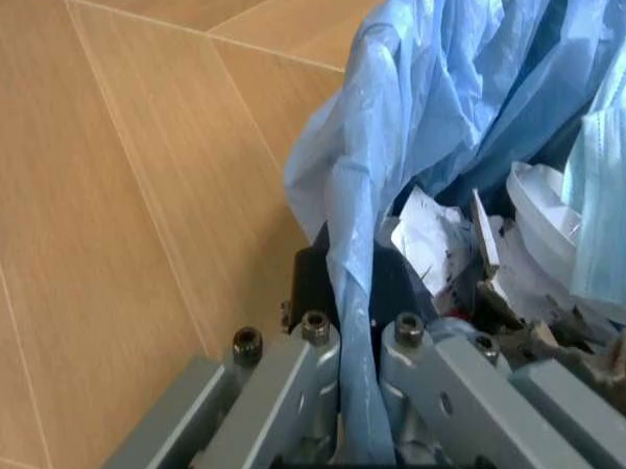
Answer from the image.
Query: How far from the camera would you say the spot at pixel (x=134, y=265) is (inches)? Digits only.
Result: 13.4
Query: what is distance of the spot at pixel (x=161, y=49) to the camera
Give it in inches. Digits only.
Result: 17.1
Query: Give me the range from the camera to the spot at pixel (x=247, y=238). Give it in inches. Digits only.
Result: 14.0
